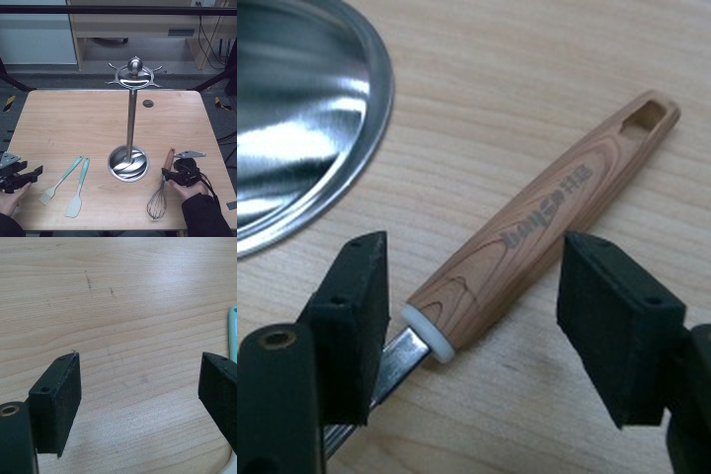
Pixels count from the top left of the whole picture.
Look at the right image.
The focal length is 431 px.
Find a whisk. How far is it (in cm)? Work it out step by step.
Location: (543, 231)
Endpoints: (492, 218), (545, 272)
Size in the image = √((545 − 492)² + (272 − 218)²) = 76 px
True size ≈ 2.3 cm
Distance from the camera = focal length × true size ÷ size in the image = 431 × 2.3 ÷ 76 = 13.0 cm
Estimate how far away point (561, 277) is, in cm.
9.7
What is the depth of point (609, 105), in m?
0.165
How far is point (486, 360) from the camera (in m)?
0.130
